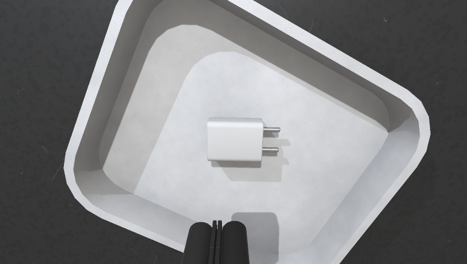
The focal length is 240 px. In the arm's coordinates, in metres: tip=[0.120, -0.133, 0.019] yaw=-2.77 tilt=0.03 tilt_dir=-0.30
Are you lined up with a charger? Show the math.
Charger: at (237, 139)
Where the gripper would land: (225, 158)
Gap right in the image: about 0.011 m
Gap up in the image: about 0.027 m
Image right, in the arm's axes = (cos(yaw), sin(yaw)) = (cos(-2.77), sin(-2.77)) = (-0.932, -0.363)
Image up, in the arm's axes = (-sin(yaw), cos(yaw)) = (0.363, -0.932)
Move = gap right * image right + gap up * image up = 0.011 * (-0.932, -0.363) + 0.027 * (0.363, -0.932) = (0.000, -0.029) m
Target = tip + move = (0.120, -0.133) + (0.000, -0.029) = (0.120, -0.162) m
Length of the move = sqrt(0.000^2 + (-0.029)^2) = 0.029 m
Lined up (within 0.02 m)? 0.029 >= 0.02, so no
